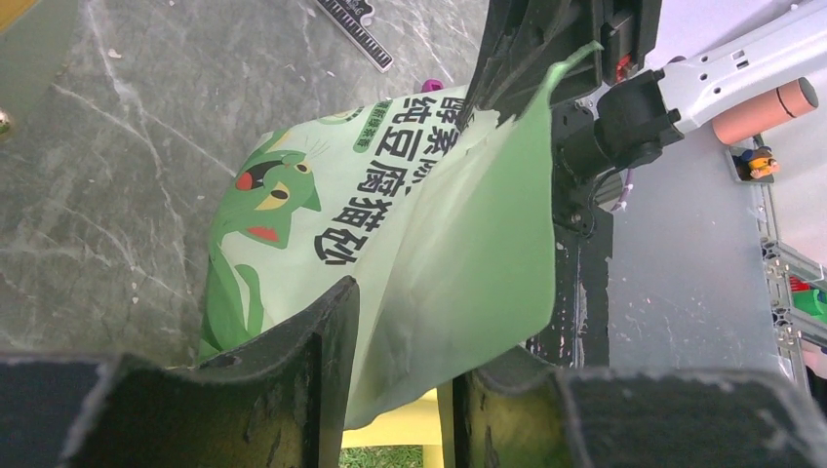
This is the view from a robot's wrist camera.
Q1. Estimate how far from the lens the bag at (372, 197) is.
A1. About 250 mm

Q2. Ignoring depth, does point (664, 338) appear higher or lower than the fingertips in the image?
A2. Lower

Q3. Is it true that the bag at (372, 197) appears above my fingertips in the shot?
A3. Yes

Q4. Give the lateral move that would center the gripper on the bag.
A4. Left: 19 mm

